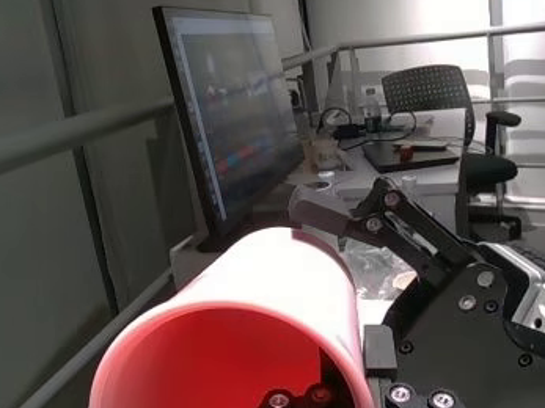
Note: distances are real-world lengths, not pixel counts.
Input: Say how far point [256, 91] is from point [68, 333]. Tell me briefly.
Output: About 0.61 m.
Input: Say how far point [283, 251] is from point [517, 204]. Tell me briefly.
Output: About 3.12 m.
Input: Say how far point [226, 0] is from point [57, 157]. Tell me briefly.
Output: About 1.12 m.
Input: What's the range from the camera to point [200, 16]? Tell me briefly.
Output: 1.01 m from the camera.
